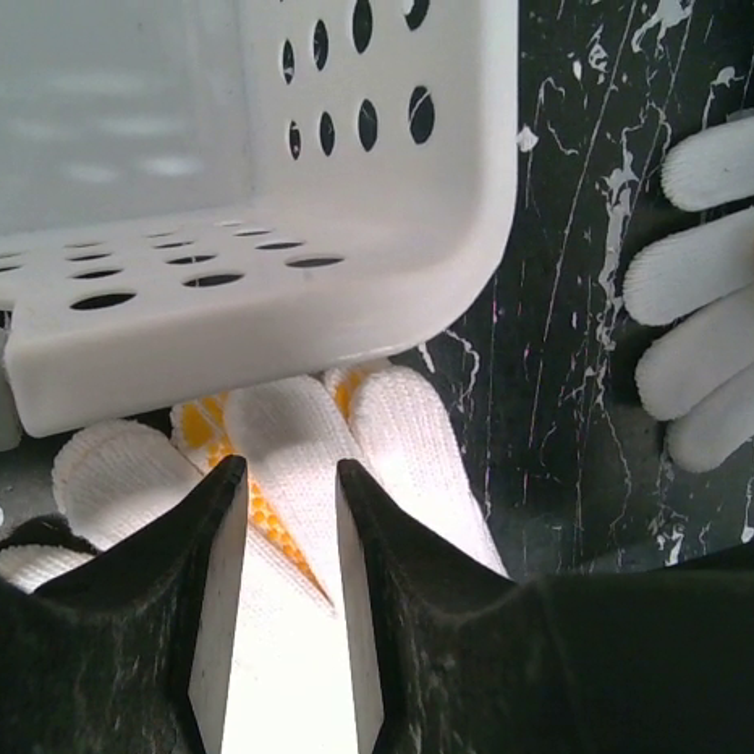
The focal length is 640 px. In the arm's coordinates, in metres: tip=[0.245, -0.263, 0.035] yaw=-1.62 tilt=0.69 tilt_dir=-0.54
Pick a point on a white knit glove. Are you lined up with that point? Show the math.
White knit glove: pixel (743, 360)
Where the gripper would land if lowered vertically: (277, 459)
Error right in the image ~ 0.170 m
Error up in the image ~ 0.012 m
Image right, in the arm's axes = (cos(yaw), sin(yaw)) = (cos(-1.62), sin(-1.62)) = (-0.049, -0.999)
Image up, in the arm's axes = (-sin(yaw), cos(yaw)) = (0.999, -0.049)
Move = error right * image right + error up * image up = 0.170 * (-0.049, -0.999) + 0.012 * (0.999, -0.049) = (0.004, -0.170) m
Goal = tip + move = (0.245, -0.263) + (0.004, -0.170) = (0.249, -0.433) m
Length of the move = sqrt(0.004**2 + (-0.170)**2) = 0.170 m
Lined up (within 0.02 m)? 0.170 >= 0.02, so no
